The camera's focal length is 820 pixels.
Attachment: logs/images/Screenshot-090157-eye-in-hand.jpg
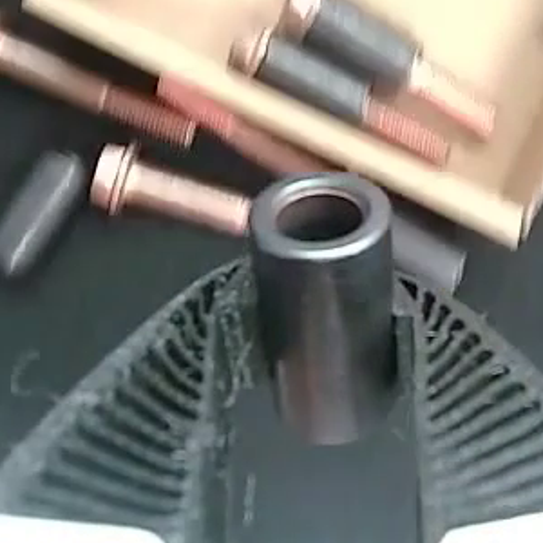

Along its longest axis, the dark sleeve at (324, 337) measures 41mm.
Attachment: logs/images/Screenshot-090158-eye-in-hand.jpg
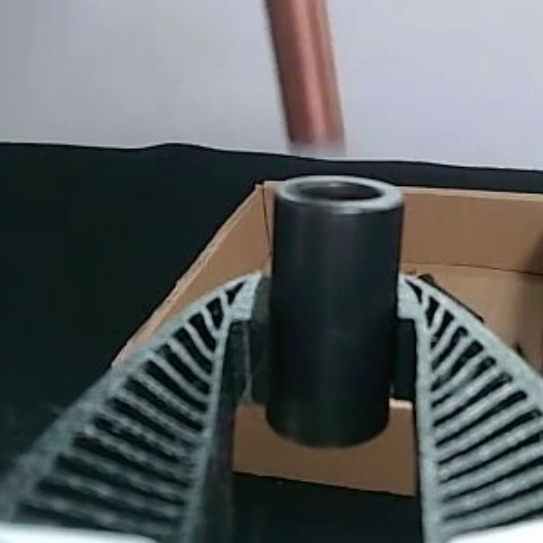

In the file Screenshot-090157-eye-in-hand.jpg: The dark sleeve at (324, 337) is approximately 19mm in width.
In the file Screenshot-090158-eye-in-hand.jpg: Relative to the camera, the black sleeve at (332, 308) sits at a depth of 115mm.
